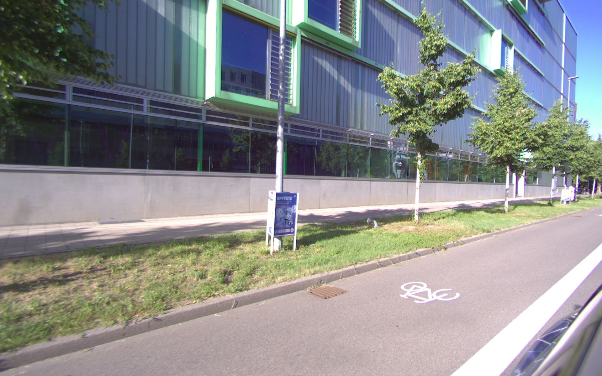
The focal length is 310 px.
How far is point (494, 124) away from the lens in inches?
677

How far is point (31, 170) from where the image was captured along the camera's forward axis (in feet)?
25.6

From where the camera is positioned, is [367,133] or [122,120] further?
[367,133]

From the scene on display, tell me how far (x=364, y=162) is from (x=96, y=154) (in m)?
18.4

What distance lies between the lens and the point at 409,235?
26.1 feet

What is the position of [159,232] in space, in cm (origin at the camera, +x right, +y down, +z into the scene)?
(-326, 110, 740)

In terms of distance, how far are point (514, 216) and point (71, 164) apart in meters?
16.8

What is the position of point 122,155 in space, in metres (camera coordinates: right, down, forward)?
(-5.14, -0.82, 9.15)

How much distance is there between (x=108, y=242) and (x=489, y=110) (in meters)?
18.6

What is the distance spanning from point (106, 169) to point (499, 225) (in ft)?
41.7

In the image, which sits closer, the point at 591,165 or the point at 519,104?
the point at 519,104

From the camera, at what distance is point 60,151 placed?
8.22 m

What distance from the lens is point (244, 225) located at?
28.7 ft

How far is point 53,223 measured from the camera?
26.3 ft

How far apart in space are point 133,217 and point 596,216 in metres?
21.0

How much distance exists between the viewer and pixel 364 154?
910 inches

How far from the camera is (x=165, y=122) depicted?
10.0 metres

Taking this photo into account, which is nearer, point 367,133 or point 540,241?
point 540,241

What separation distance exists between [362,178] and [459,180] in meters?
11.3

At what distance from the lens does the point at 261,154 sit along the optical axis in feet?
59.4

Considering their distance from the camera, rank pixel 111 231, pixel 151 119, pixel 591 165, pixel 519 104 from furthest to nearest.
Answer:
pixel 591 165
pixel 519 104
pixel 151 119
pixel 111 231

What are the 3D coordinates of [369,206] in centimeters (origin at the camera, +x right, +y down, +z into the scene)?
(356, 105, 1529)

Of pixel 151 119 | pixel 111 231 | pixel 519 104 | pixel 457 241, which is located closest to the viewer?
pixel 111 231
